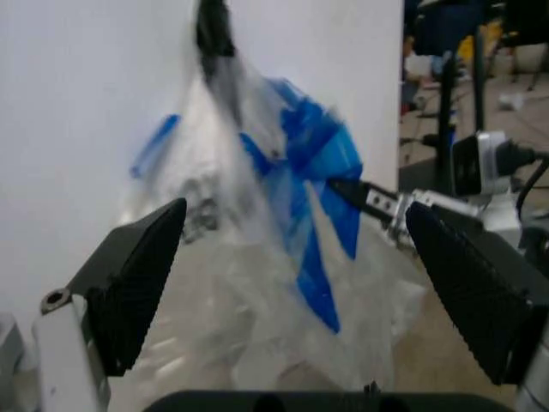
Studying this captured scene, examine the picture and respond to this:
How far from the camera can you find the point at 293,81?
0.455 m

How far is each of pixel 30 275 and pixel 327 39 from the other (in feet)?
1.603

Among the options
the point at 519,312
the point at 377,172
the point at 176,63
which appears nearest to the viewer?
the point at 519,312

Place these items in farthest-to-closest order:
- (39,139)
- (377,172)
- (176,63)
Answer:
(377,172) > (176,63) > (39,139)

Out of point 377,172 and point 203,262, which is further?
point 377,172

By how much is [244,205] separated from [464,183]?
0.766ft

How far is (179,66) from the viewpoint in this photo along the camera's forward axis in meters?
0.336

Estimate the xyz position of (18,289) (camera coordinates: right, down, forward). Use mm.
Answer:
(-250, 61, 272)

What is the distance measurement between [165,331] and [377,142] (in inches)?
21.46

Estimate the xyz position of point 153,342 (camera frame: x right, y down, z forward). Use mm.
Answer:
(-146, 126, 342)

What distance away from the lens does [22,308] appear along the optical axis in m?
0.277

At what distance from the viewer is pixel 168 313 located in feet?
1.096

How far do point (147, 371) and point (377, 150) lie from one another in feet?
1.889

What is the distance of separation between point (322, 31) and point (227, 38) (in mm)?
222

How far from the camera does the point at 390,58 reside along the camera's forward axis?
63.4cm

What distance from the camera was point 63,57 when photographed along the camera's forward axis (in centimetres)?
26.6

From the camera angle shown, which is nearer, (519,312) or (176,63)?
(519,312)

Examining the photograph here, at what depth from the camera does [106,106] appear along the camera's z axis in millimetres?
295

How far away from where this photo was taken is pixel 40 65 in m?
0.257

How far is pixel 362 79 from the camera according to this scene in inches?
22.69

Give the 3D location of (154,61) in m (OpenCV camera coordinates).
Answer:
(-0.134, -0.126, 0.318)

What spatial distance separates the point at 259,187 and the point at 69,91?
21.3cm

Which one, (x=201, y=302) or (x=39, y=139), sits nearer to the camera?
(x=39, y=139)
